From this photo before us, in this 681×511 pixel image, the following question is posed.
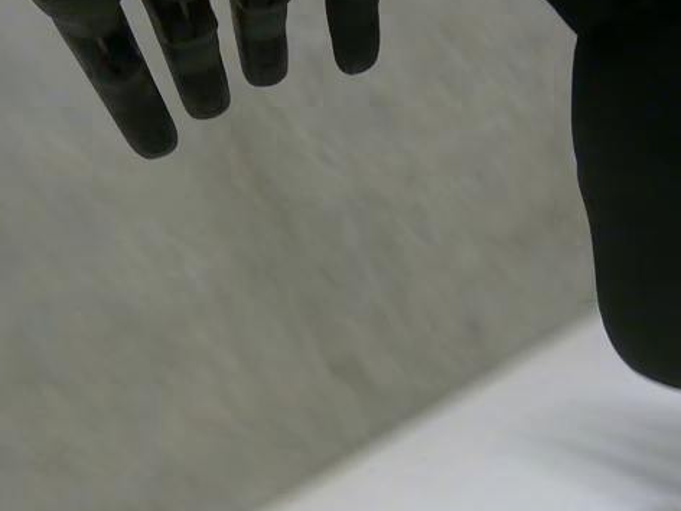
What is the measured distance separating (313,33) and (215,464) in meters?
0.523

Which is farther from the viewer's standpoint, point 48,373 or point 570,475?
point 48,373

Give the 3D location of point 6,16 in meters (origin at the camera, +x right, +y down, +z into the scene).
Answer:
(-0.340, -0.243, 0.599)

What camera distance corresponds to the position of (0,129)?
0.593m

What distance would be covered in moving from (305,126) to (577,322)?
0.476 meters

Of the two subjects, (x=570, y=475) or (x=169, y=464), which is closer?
(x=570, y=475)

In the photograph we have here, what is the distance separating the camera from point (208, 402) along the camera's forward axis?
2.108 ft

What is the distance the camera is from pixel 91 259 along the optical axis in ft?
2.010

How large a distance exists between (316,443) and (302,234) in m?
0.253

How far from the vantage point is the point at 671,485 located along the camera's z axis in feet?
1.426

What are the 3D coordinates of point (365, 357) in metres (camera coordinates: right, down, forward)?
(0.032, 0.127, 0.704)

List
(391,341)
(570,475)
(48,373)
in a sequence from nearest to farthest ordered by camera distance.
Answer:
(570,475)
(48,373)
(391,341)

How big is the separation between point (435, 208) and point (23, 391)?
1.689 feet

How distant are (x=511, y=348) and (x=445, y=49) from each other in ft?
1.365

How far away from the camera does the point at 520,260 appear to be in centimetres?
78.1

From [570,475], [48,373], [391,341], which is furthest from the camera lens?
[391,341]

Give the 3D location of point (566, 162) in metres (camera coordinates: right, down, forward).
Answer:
(0.332, -0.137, 0.817)

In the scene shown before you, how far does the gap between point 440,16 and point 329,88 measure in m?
0.195

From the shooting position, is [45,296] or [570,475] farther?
[45,296]

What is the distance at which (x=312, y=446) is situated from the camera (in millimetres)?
676

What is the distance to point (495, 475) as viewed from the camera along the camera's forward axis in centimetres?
54.4

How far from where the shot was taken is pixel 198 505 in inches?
24.94

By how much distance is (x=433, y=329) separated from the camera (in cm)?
73.4
